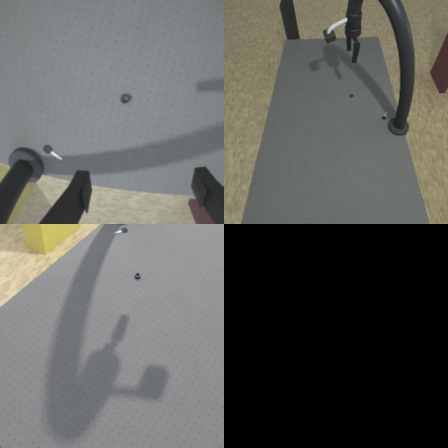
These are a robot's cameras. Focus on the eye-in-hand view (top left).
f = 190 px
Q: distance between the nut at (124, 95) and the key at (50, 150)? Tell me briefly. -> 20.4 cm
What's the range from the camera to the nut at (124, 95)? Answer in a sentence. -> That's 34.9 cm.
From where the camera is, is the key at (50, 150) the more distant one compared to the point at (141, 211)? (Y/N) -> N.
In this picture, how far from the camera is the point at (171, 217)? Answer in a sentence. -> The point at (171, 217) sits about 169.0 cm away.
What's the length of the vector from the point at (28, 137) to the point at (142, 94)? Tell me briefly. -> Looks like 26.5 cm.
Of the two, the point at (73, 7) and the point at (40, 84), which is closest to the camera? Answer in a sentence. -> The point at (73, 7) is nearer.
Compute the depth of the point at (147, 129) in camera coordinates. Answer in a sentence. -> I'd say 37.7 cm.
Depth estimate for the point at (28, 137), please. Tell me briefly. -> About 40.0 cm.
